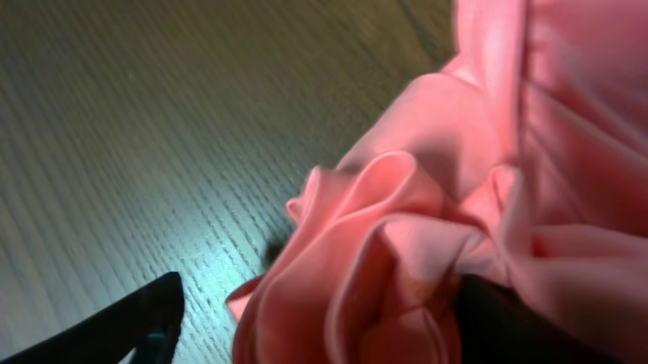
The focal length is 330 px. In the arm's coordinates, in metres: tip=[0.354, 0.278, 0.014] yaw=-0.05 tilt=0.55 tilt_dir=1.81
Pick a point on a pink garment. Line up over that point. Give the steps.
Pink garment: at (489, 183)
Where the gripper would land: (320, 301)
Error right in the image ≈ 0.045 m
Error up in the image ≈ 0.033 m
Image right, in the arm's axes = (cos(yaw), sin(yaw)) = (cos(-0.05), sin(-0.05)) = (0.999, -0.050)
Image up, in the arm's axes = (-sin(yaw), cos(yaw)) = (0.050, 0.999)
Move = error right * image right + error up * image up = 0.045 * (0.999, -0.050) + 0.033 * (0.050, 0.999) = (0.047, 0.031) m
Goal = tip + move = (0.354, 0.278) + (0.047, 0.031) = (0.401, 0.309) m
Length of the move = sqrt(0.047^2 + 0.031^2) = 0.056 m
Lined up already (within 0.02 m)? 0.056 >= 0.02, so no
